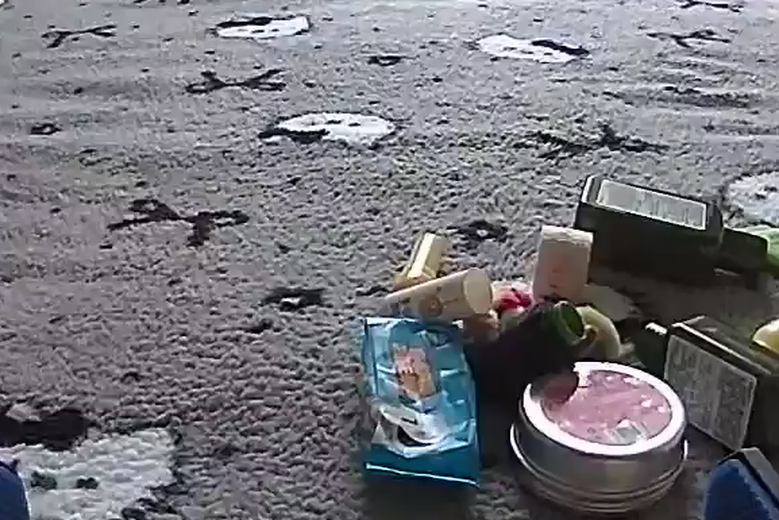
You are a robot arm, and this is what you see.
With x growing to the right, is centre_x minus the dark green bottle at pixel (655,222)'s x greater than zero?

no

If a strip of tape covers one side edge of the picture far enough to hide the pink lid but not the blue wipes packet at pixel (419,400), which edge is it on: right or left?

right

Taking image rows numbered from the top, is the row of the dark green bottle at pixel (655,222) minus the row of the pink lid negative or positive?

negative

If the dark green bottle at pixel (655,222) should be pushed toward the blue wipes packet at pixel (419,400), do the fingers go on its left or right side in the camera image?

right

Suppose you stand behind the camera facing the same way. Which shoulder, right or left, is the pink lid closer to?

right

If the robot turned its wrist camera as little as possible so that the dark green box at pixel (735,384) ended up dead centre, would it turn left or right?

right

